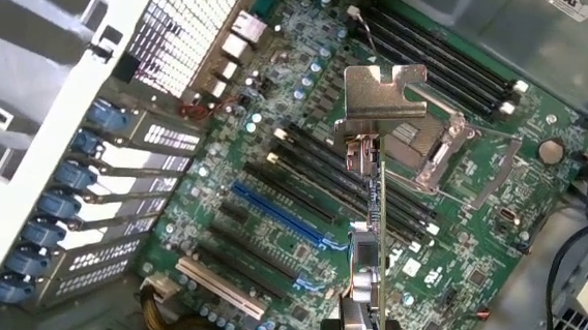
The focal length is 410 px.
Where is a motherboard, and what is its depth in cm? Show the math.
Position in the image: (262, 211)
Endpoints: (218, 108), (503, 283)
Span in the image = √((503 - 218)² + (283 - 108)²) = 334 px
Actual span ≈ 28.7 cm
Depth = focal length · actual span / span in the image = 410 · 28.7 / 334 = 35.2 cm
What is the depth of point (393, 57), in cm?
34.0
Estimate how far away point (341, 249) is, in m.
0.345
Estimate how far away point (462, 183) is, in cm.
34.4
